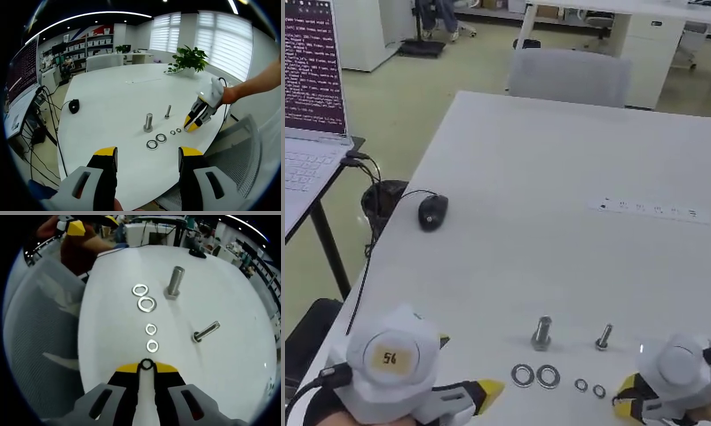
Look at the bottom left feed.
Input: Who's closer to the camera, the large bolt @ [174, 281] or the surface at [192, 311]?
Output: large bolt @ [174, 281]
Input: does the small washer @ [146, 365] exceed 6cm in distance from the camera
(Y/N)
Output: Y.
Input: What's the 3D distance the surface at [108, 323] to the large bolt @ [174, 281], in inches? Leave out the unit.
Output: 5.3
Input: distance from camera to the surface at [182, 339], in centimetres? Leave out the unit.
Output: 14.2
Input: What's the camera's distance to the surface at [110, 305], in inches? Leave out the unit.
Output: 6.8
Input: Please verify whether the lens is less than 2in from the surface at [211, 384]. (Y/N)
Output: N.
